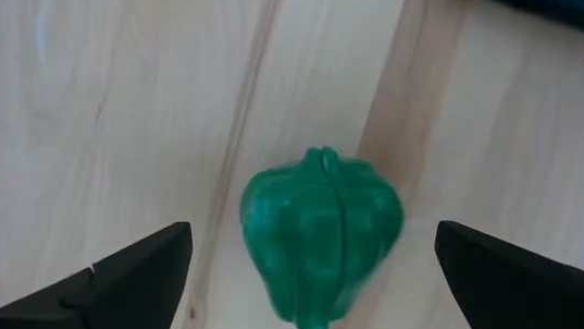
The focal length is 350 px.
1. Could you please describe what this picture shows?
A glossy green object that looks like a toy pepper lies on a pale wooden surface between two black gripper fingers, with part of a dark object at the top right corner.
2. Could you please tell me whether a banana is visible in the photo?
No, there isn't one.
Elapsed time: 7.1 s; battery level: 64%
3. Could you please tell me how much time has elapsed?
7.1 s
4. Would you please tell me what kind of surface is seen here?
It is a light-coloured surface with wood grain.
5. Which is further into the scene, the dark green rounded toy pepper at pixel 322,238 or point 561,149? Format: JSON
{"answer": "point 561,149"}
